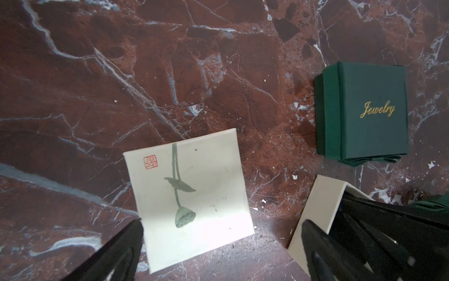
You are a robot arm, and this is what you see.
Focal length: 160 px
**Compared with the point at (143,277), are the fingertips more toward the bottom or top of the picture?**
top

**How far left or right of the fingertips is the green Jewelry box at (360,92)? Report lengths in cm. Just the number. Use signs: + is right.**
12.8

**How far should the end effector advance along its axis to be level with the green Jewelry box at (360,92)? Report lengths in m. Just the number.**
0.087

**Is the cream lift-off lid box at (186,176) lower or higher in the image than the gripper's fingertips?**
higher

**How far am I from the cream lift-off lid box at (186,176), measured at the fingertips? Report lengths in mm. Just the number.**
47

